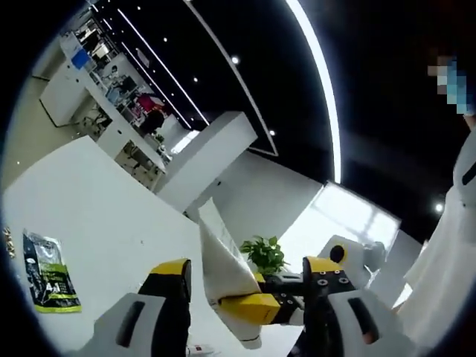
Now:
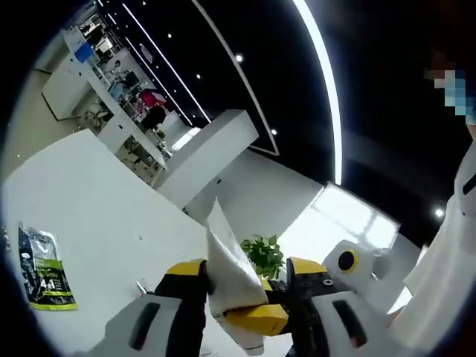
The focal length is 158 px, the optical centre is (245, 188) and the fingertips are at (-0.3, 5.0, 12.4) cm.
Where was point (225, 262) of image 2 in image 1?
[216, 252]
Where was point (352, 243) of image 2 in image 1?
[344, 240]
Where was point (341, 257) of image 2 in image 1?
[332, 251]
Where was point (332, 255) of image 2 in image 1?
[325, 250]
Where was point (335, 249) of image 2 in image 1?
[328, 244]
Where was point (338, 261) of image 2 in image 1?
[329, 255]
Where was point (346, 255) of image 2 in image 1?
[337, 249]
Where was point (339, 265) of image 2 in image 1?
[331, 258]
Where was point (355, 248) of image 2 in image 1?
[346, 242]
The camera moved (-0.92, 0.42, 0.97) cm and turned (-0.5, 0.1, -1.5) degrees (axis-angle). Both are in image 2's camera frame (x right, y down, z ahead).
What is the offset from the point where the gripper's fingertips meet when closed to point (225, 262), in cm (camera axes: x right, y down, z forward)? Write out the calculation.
In image 1: (216, 252)
Lens distortion: too large to triangulate
Estimated depth: about 8.4 cm
Right of the camera: about -1.2 cm
Down from the camera: about 4.3 cm
Offset = (right, down, depth) - fingertips = (-1.2, 4.3, 8.4) - (-0.3, 5.0, 12.4) = (-0.9, -0.7, -4.0) cm
Is that point where the fingertips would close? maybe
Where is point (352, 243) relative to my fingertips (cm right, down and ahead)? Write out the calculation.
In image 1: (344, 240)
Lens distortion: too large to triangulate
Estimated depth: about 14.5 cm
Right of the camera: about 12.5 cm
Down from the camera: about 6.4 cm
Offset = (right, down, depth) - fingertips = (12.5, 6.4, 14.5) - (-0.3, 5.0, 12.4) = (12.8, 1.4, 2.1) cm
Is that point where the fingertips would close? no
